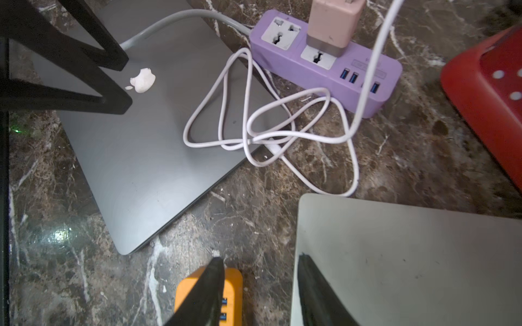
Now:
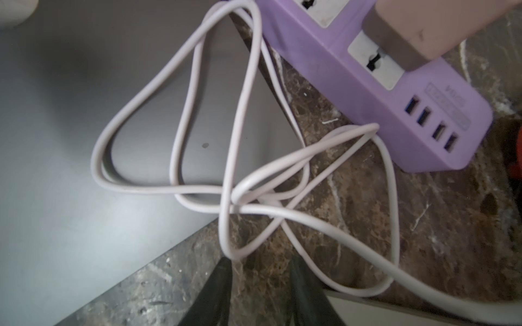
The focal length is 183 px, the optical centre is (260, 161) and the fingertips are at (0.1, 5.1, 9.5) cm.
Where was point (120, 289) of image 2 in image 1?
[199, 207]
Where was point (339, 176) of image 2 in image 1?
[317, 129]
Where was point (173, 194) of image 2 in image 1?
[220, 144]
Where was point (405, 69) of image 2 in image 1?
[336, 56]
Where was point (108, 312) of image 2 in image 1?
[194, 220]
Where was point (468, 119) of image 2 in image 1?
[384, 72]
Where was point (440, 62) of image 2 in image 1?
[358, 47]
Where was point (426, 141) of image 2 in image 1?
[358, 90]
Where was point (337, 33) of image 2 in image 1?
[293, 50]
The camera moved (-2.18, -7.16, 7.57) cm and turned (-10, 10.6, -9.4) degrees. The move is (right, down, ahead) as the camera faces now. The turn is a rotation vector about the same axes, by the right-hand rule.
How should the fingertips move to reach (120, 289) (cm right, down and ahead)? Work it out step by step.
In image 1: (199, 207)
Lens distortion: small
Corrected for the turn = (199, 207) rotated by (10, -10.6, 9.4) degrees = (156, 163)
Shift in y = 163 - 289 = -126 px
Pixels from centre = 163 - 161 = 2 px
Depth = (focal length × move down - pixels from centre × move ahead) / shift = (183 × (-7.16) - 2 × 7.57) / (-126) = (-1310.28 - 15.14) / (-126) = -1325.42 / (-126) = 10.5 cm
Right of the camera ≈ -8.0 cm
Down from the camera ≈ 6.8 cm
Offset = (right, down, depth) - fingertips = (-8.0, 6.8, 10.5) - (0.1, 5.1, 9.5) = (-8.1, 1.7, 1.0) cm
Between the fingers? no
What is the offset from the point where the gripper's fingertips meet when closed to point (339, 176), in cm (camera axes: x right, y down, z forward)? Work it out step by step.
In image 1: (317, 129)
Lens distortion: small
Corrected for the turn = (317, 129) rotated by (10, -10.6, 9.4) degrees = (290, 104)
Shift in y = 104 - 176 = -72 px
Pixels from centre = 104 - 161 = -57 px
Depth = (focal length × move down - pixels from centre × move ahead) / shift = (183 × (-7.16) - (-57) × 7.57) / (-72) = (-1310.28 - (-431.49)) / (-72) = -878.79 / (-72) = 12.2 cm
Right of the camera = (x - centre x) × depth / focal length = (339 - 260) × 12.2 / 183 = 5.3 cm
Down from the camera = (y - centre y) × depth / focal length = (176 - 161) × 12.2 / 183 = 1.0 cm
Offset = (right, down, depth) - fingertips = (5.3, 1.0, 12.2) - (0.1, 5.1, 9.5) = (5.2, -4.1, 2.7) cm
Between the fingers? no
